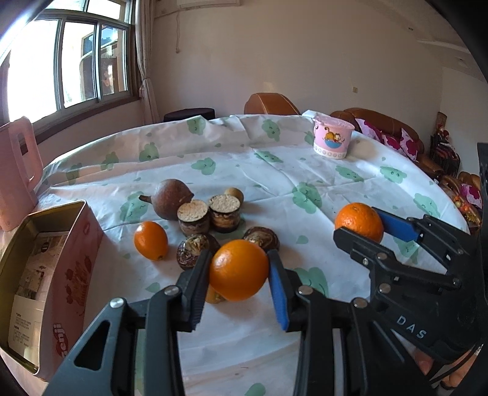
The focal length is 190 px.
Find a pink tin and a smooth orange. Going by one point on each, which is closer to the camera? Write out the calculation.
Pink tin: pixel (332, 132), depth ≈ 34.4 cm
Smooth orange: pixel (239, 267), depth ≈ 9.7 cm
Compare the depths: 9.7 < 34.4
Answer: smooth orange
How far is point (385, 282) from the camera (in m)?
0.070
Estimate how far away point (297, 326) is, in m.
0.064
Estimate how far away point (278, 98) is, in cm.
127.2
